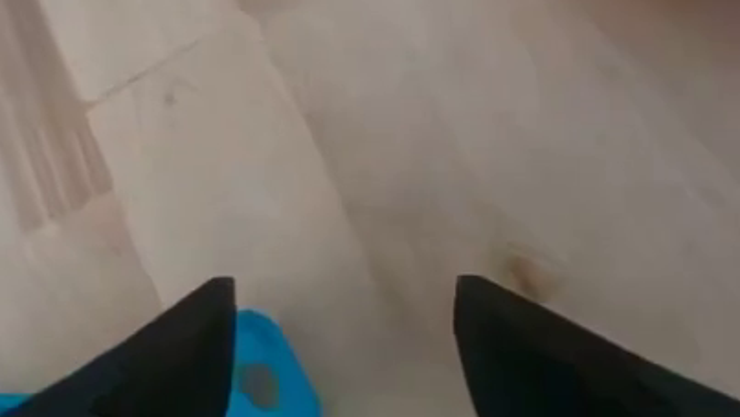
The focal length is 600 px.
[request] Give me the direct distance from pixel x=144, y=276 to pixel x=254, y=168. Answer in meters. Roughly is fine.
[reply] 0.04 meters
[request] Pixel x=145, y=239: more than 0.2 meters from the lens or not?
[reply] No
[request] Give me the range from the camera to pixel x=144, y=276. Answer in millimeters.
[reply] 128 millimeters
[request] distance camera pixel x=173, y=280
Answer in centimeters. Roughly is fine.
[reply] 13 centimeters
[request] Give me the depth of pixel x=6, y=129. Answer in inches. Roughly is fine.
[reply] 5 inches
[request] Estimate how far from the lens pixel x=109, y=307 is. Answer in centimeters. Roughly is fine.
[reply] 13 centimeters
